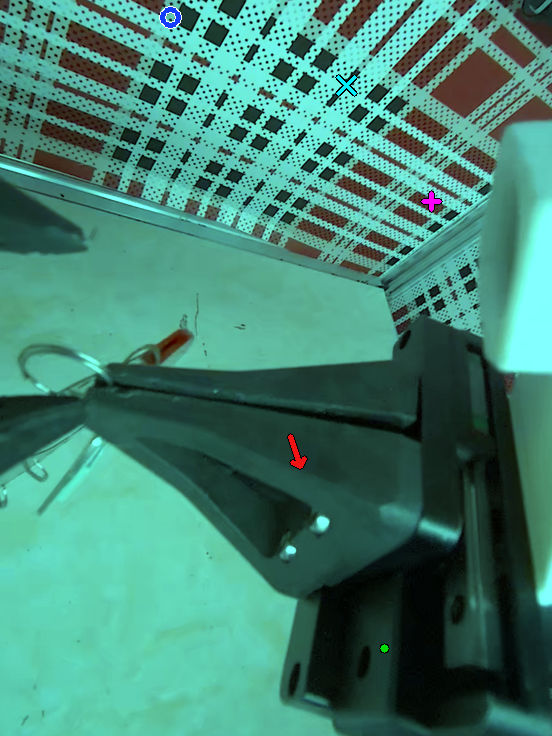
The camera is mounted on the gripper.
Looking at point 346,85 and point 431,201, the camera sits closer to point 346,85.
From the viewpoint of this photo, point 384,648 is 10.3 cm away.
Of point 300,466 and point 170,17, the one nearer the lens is point 300,466.
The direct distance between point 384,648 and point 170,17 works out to 53.8 cm.
